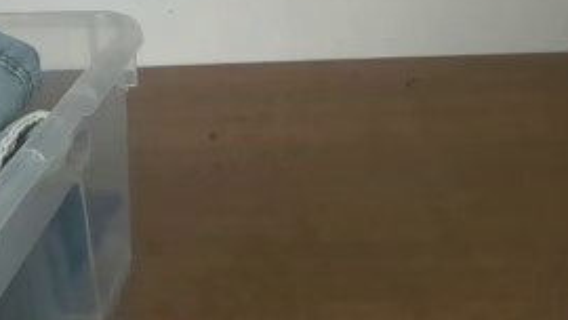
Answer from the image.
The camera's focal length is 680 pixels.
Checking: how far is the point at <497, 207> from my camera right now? Estimated at 43 cm.
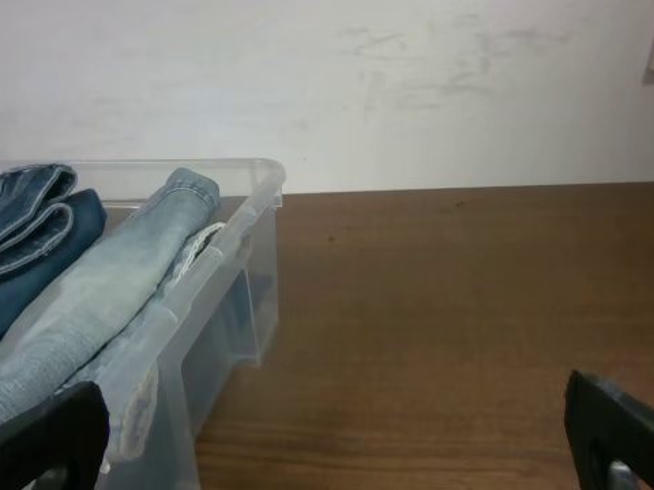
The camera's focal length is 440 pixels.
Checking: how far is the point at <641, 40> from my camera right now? Estimated at 51 cm.
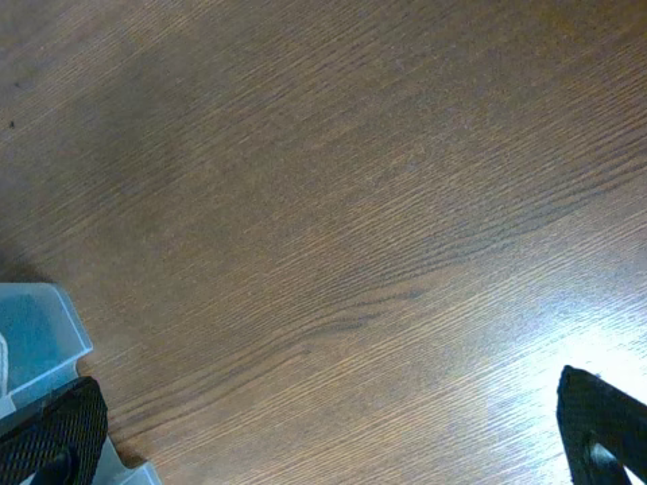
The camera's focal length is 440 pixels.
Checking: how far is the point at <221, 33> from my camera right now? Estimated at 34 cm.
